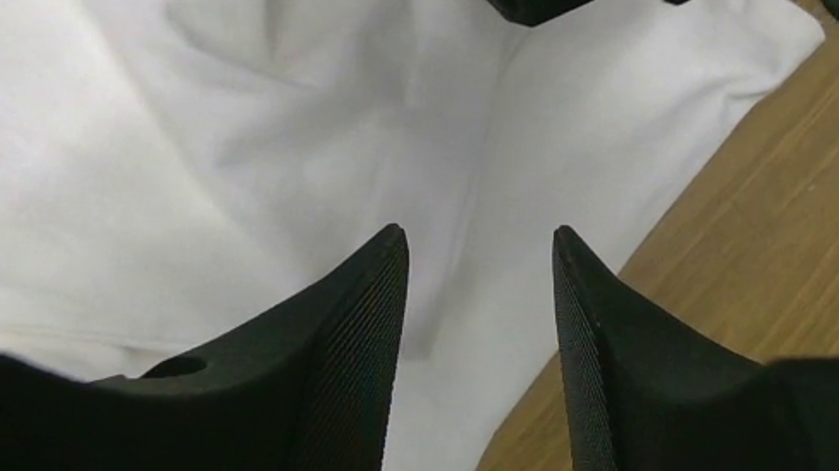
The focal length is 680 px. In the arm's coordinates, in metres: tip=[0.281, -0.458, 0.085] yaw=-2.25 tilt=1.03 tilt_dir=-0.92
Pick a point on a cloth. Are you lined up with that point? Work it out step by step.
Cloth: at (208, 45)
Where the gripper would land if lowered vertically: (408, 237)
Offset right in the picture ≈ -0.058 m
Offset up in the picture ≈ 0.052 m
Picture right, in the arm's axes = (cos(yaw), sin(yaw)) = (cos(-2.25), sin(-2.25)) = (-0.628, -0.778)
Picture up, in the arm's axes = (-sin(yaw), cos(yaw)) = (0.778, -0.628)
Move = offset right × picture right + offset up × picture up = -0.058 × (-0.628, -0.778) + 0.052 × (0.778, -0.628) = (0.077, 0.012) m
New position = tip + move = (0.281, -0.458) + (0.077, 0.012) = (0.358, -0.446) m
Length of the move = √(0.077² + 0.012²) = 0.078 m
Lined up (within 0.02 m)? 0.078 ≥ 0.02, so no
